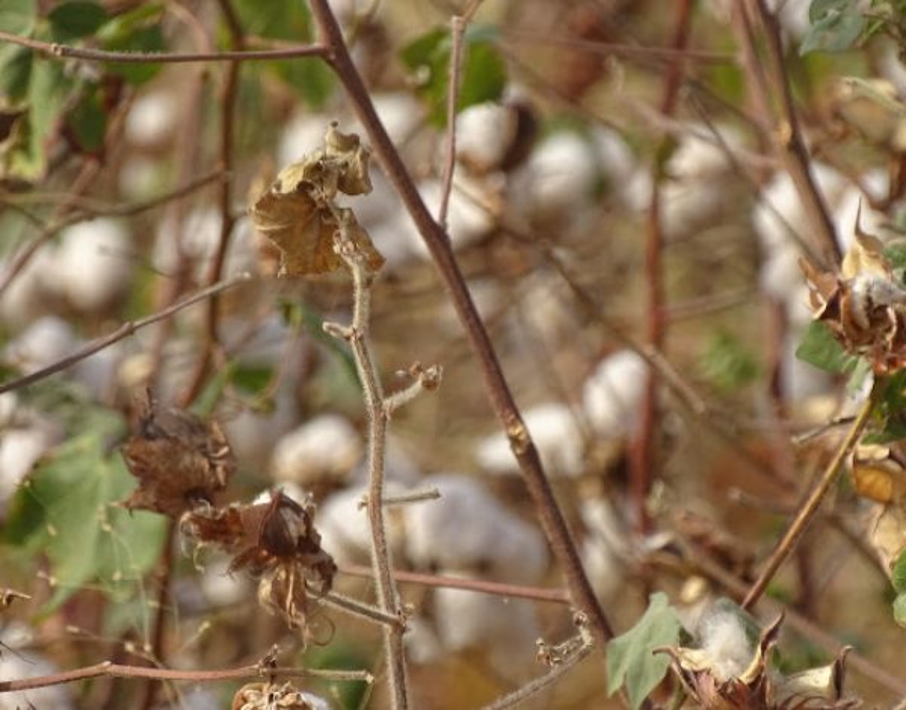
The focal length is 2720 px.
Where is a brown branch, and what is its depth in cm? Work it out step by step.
Pixel: (813, 502)
Edge pixels: (746, 608), (882, 387)
Size in the image = sqrt((882 - 746)**2 + (608 - 387)**2) = 259 px
Real size ~ 9.0 cm
Distance = focal length * real size / size in the image = 2720 * 9.0 / 259 = 94.5 cm
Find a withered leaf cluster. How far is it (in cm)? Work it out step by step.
Pixel: (316, 207)
Edge pixels: (292, 275), (345, 135)
Size in the image = sqrt((345 - 292)**2 + (275 - 135)**2) = 150 px
Real size ~ 5.2 cm
Distance = focal length * real size / size in the image = 2720 * 5.2 / 150 = 94.3 cm
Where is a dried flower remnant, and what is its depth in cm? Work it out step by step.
Pixel: (271, 550)
Edge pixels: (200, 508), (326, 592)
Size in the image = sqrt((326 - 200)**2 + (592 - 508)**2) = 151 px
Real size ~ 5.1 cm
Distance = focal length * real size / size in the image = 2720 * 5.1 / 151 = 91.9 cm
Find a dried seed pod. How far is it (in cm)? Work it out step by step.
Pixel: (175, 461)
Edge pixels: (165, 407), (184, 511)
Size in the image = sqrt((184 - 165)**2 + (511 - 407)**2) = 106 px
Real size ~ 3.9 cm
Distance = focal length * real size / size in the image = 2720 * 3.9 / 106 = 100.1 cm
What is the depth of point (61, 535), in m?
1.158
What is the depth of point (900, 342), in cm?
89.2
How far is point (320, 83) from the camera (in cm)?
144.0
